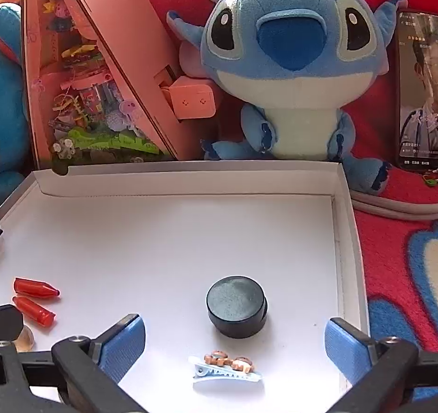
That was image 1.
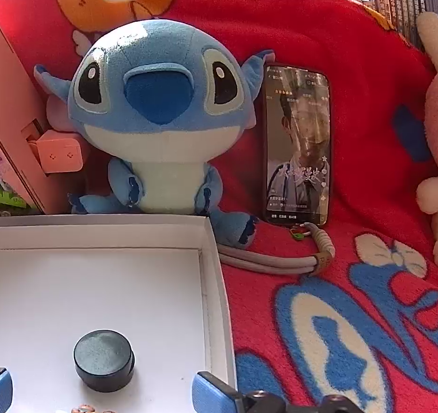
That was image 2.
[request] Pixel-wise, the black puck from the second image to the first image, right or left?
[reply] right
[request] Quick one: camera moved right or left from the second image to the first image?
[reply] left
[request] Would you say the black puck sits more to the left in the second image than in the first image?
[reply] yes
